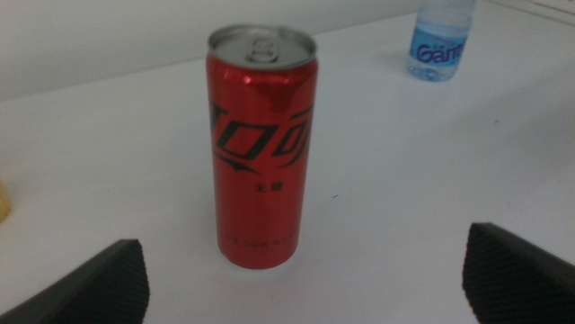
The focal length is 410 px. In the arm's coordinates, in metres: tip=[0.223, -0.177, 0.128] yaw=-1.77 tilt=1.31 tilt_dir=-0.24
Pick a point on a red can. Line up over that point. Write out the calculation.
Red can: at (260, 61)
Where the gripper would land: below the picture
Error right in the picture ≈ -0.017 m
Error up in the picture ≈ 0.098 m
Picture right, in the arm's axes = (cos(yaw), sin(yaw)) = (cos(-1.77), sin(-1.77)) = (-0.198, -0.980)
Picture up, in the arm's axes = (-sin(yaw), cos(yaw)) = (0.980, -0.198)
Move = error right × picture right + error up × picture up = -0.017 × (-0.198, -0.980) + 0.098 × (0.980, -0.198) = (0.099, -0.003) m
Goal = tip + move = (0.223, -0.177) + (0.099, -0.003) = (0.322, -0.180) m
Distance to move = √(0.099² + (-0.003)²) = 0.099 m
Lined up to begin with (within 0.02 m)? 0.099 ≥ 0.02, so no
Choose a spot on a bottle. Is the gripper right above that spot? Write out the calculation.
Bottle: at (444, 14)
Where the gripper would land: below the picture
Error right in the picture ≈ 0.189 m
Error up in the picture ≈ 0.398 m
Picture right, in the arm's axes = (cos(yaw), sin(yaw)) = (cos(-1.77), sin(-1.77)) = (-0.198, -0.980)
Picture up, in the arm's axes = (-sin(yaw), cos(yaw)) = (0.980, -0.198)
Move = error right × picture right + error up × picture up = 0.189 × (-0.198, -0.980) + 0.398 × (0.980, -0.198) = (0.353, -0.264) m
Goal = tip + move = (0.223, -0.177) + (0.353, -0.264) = (0.576, -0.441) m
Distance to move = √(0.353² + (-0.264)²) = 0.441 m
Lined up (within 0.02 m)? 0.441 ≥ 0.02, so no
